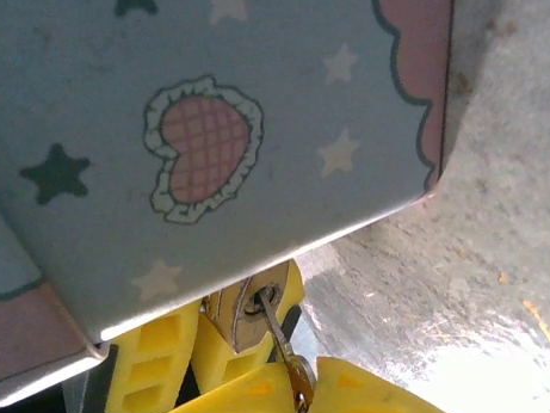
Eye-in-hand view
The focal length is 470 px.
Need depth of the surface at x=358, y=180 from the camera. Report lengths in centimeters.
=> 6.8 centimetres
Estimate the camera's range to the surface at x=204, y=399. Report lengths in centimeters.
=> 7.5 centimetres
What's the z-distance of the surface at x=24, y=351 from the camera (centimeters)?
=> 5.9 centimetres
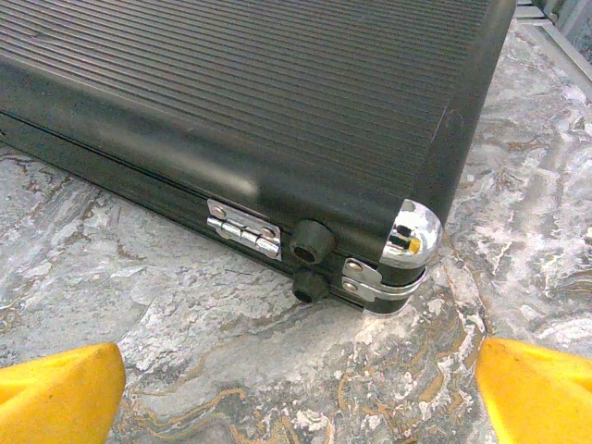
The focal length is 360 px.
Need depth of the surface at x=391, y=339 from the camera. Report lengths in centimeters.
=> 15.2 centimetres
Estimate the camera's range to the surface at x=133, y=418. Report lengths in centimeters.
=> 13.4 centimetres
What's the z-distance of the surface at x=120, y=298 from the camera (centimeters)?
=> 16.3 centimetres
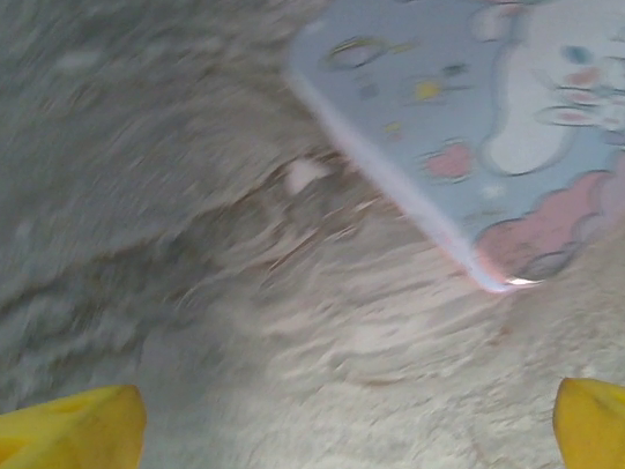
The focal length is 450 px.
Need depth of the surface at x=170, y=208 from the camera. Report lengths in centimeters.
=> 26.3 centimetres
Estimate the camera's range to the surface at x=336, y=336. Report lengths in centimeters.
=> 22.3 centimetres
What's the z-distance of the surface at x=310, y=139 from the camera (centimeters)?
=> 24.9 centimetres
